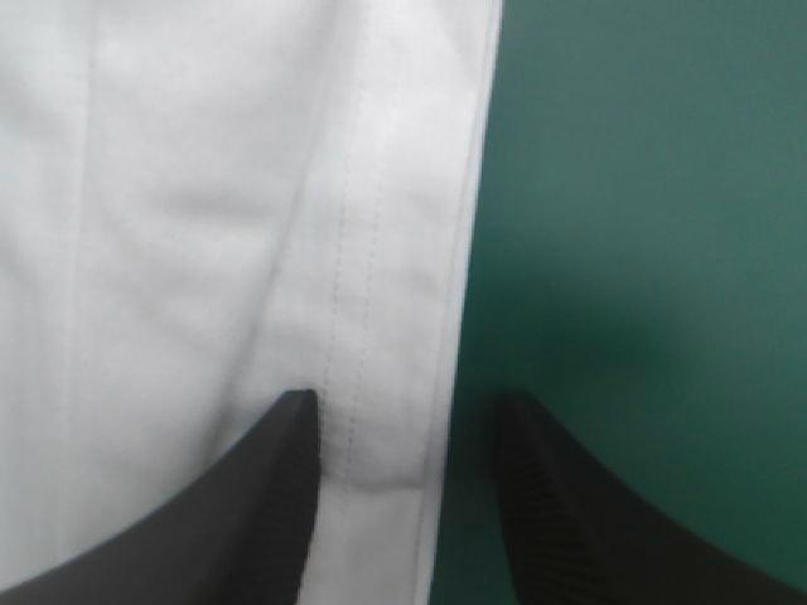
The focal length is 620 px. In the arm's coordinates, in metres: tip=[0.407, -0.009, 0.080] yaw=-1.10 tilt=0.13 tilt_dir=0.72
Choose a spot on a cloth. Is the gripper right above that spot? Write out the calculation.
Cloth: pixel (240, 177)
Where the gripper would land: (409, 428)
Gap right in the picture ≈ -0.032 m
Gap up in the picture ≈ 0.050 m
Picture right, in the arm's axes = (cos(yaw), sin(yaw)) = (cos(-1.10), sin(-1.10)) = (0.454, -0.891)
Picture up, in the arm's axes = (-sin(yaw), cos(yaw)) = (0.891, 0.454)
Move = gap right · picture right + gap up · picture up = -0.032 · (0.454, -0.891) + 0.050 · (0.891, 0.454) = (0.030, 0.051) m
New position = tip + move = (0.407, -0.009) + (0.030, 0.051) = (0.437, 0.042) m
Length of the move = √(0.030² + 0.051²) = 0.059 m
Lined up (within 0.02 m)? 0.059 ≥ 0.02, so no
